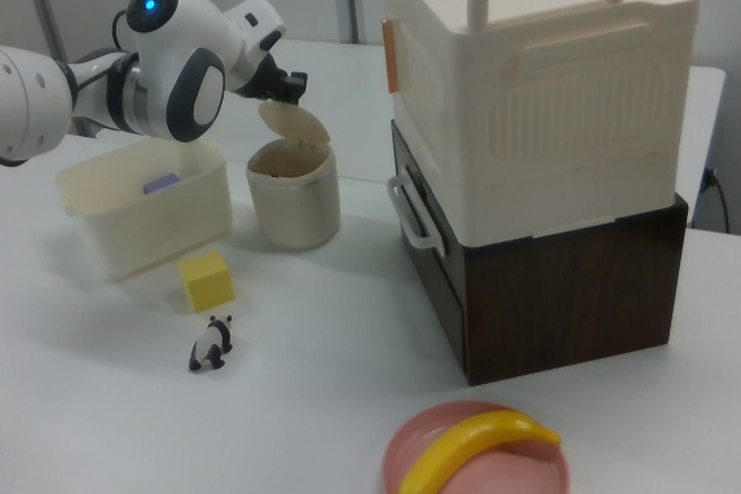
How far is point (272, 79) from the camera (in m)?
1.075
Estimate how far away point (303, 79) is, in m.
1.105
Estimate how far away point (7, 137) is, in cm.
69.6
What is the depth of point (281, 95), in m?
1.139
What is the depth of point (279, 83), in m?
1.094
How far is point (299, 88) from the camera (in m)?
1.105
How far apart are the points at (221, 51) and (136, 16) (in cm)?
11.3
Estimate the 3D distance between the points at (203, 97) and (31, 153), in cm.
24.3
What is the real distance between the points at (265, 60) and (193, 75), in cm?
17.2
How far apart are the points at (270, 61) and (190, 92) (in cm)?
19.4
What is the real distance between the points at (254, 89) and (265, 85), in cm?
1.8
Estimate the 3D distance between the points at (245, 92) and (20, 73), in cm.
40.1
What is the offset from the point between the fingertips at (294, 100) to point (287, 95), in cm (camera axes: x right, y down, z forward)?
-0.8, 0.0, -4.9
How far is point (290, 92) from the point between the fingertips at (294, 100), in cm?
5.8
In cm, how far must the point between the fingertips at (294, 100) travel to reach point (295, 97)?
6.0
